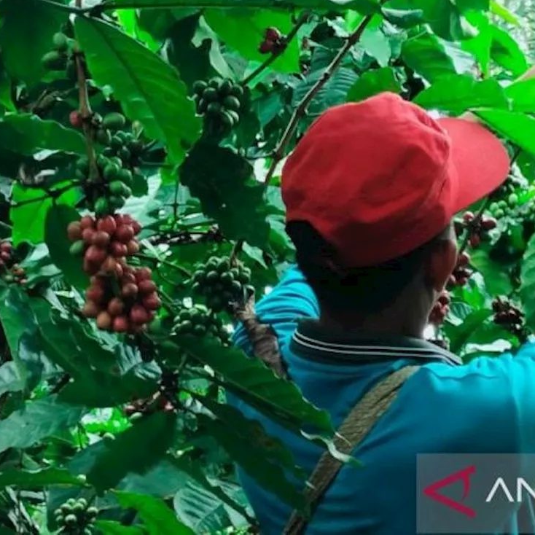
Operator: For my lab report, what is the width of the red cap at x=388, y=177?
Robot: 0.17 m
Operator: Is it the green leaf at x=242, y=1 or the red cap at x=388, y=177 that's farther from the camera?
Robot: the red cap
